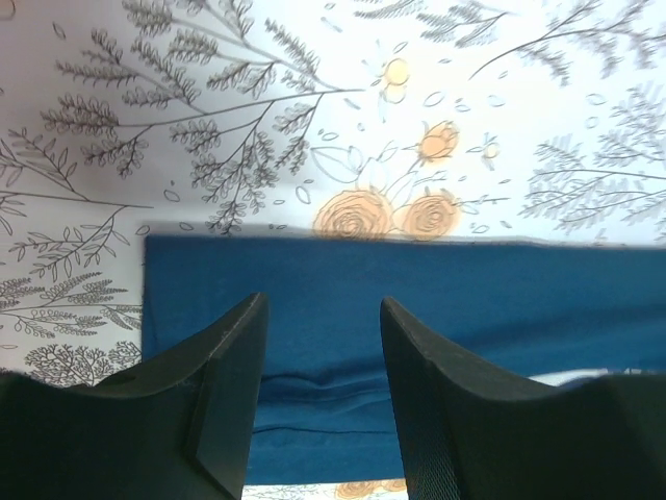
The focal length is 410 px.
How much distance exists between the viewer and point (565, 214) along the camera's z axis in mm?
229

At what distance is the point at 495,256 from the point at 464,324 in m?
0.043

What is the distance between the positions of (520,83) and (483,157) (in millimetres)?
35

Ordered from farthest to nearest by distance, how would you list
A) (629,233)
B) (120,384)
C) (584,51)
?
(629,233) > (584,51) > (120,384)

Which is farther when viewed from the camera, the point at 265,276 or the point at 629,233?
the point at 629,233

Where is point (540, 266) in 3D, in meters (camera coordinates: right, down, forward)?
(0.126, 0.007, 0.237)

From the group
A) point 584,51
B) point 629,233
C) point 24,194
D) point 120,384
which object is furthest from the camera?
point 629,233

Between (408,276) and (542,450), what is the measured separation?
16.7cm

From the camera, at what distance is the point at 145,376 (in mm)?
73

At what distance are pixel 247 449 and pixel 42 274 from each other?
0.126 metres

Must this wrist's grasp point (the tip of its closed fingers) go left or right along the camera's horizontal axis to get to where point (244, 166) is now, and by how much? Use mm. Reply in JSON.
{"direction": "left", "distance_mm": 33}

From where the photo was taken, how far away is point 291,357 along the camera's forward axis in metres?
0.216

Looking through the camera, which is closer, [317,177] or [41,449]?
[41,449]

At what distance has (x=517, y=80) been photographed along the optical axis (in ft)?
0.595

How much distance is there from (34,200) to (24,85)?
0.043m

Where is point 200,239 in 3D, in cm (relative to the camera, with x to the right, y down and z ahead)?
(-5.6, -0.7, 18.4)

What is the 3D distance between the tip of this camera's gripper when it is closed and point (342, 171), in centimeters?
6.6

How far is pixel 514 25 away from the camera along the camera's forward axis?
0.168m

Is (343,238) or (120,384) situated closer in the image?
(120,384)

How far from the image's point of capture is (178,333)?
20.0 centimetres

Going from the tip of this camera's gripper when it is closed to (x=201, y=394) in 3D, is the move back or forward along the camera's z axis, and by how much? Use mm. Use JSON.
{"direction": "back", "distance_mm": 75}

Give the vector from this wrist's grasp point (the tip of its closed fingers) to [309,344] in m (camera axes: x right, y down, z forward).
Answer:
(-0.007, 0.029, 0.065)

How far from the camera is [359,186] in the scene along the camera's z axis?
190 millimetres

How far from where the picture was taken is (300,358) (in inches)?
8.58

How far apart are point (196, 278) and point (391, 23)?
133 millimetres

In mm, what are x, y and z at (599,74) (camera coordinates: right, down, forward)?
(129, -84, 189)

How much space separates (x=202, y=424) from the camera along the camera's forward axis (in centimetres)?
7.4
